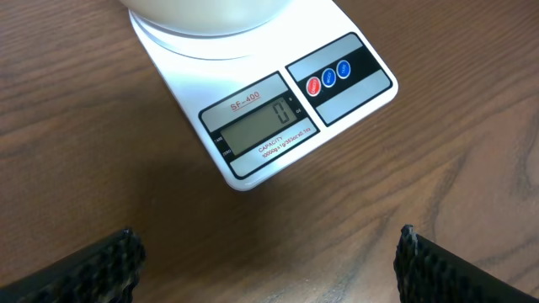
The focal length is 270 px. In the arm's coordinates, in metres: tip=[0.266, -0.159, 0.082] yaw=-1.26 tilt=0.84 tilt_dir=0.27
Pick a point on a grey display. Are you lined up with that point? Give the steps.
Grey display: at (268, 120)
Spot straight below the gripper: (263, 254)
Gap right in the picture ~ 0.002 m
Gap up in the picture ~ 0.088 m
Picture right, in the arm's axes = (cos(yaw), sin(yaw)) = (cos(-1.26), sin(-1.26)) = (0.306, -0.952)
Picture up, in the arm's axes = (-sin(yaw), cos(yaw)) = (0.952, 0.306)
Move = gap right * picture right + gap up * picture up = 0.002 * (0.306, -0.952) + 0.088 * (0.952, 0.306) = (0.084, 0.025) m
Goal = tip + move = (0.266, -0.159) + (0.084, 0.025) = (0.350, -0.134) m
Length of the move = sqrt(0.084**2 + 0.025**2) = 0.088 m
Lined up (within 0.02 m)? 0.088 >= 0.02, so no
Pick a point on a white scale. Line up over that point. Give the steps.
White scale: at (268, 101)
Spot straight below the gripper: (263, 254)
Gap right in the picture ~ 0.001 m
Gap up in the picture ~ 0.102 m
Picture right, in the arm's axes = (cos(yaw), sin(yaw)) = (cos(-1.26), sin(-1.26)) = (0.306, -0.952)
Picture up, in the arm's axes = (-sin(yaw), cos(yaw)) = (0.952, 0.306)
Move = gap right * picture right + gap up * picture up = 0.001 * (0.306, -0.952) + 0.102 * (0.952, 0.306) = (0.097, 0.030) m
Goal = tip + move = (0.266, -0.159) + (0.097, 0.030) = (0.363, -0.129) m
Length of the move = sqrt(0.097**2 + 0.030**2) = 0.102 m
Already lined up (within 0.02 m)? 0.102 >= 0.02, so no
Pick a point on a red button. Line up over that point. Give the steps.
Red button: at (313, 83)
Spot straight below the gripper: (263, 254)
Gap right in the picture ~ 0.035 m
Gap up in the picture ~ 0.119 m
Picture right, in the arm's axes = (cos(yaw), sin(yaw)) = (cos(-1.26), sin(-1.26)) = (0.306, -0.952)
Picture up, in the arm's axes = (-sin(yaw), cos(yaw)) = (0.952, 0.306)
Move = gap right * picture right + gap up * picture up = 0.035 * (0.306, -0.952) + 0.119 * (0.952, 0.306) = (0.124, 0.003) m
Goal = tip + move = (0.266, -0.159) + (0.124, 0.003) = (0.390, -0.156) m
Length of the move = sqrt(0.124**2 + 0.003**2) = 0.124 m
Already lined up (within 0.02 m)? 0.124 >= 0.02, so no
